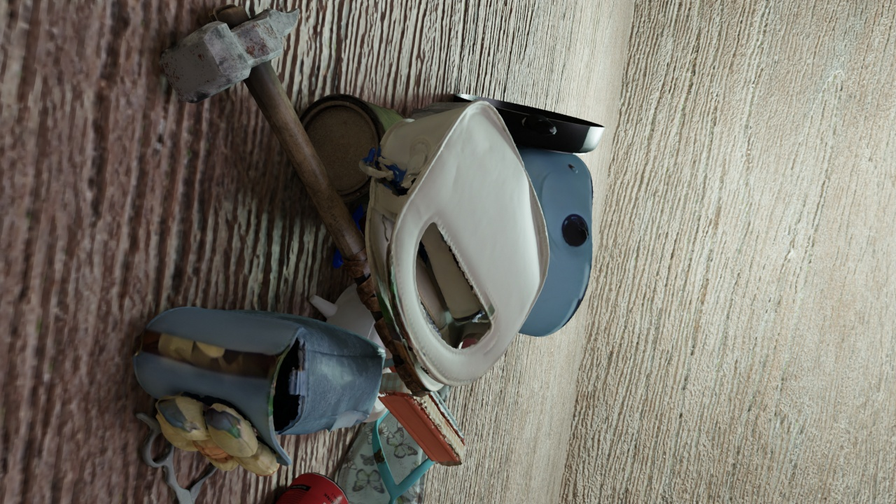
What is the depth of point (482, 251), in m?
0.452
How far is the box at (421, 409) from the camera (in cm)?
63.6
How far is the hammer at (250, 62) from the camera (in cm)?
47.5
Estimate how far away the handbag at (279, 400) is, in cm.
46.2
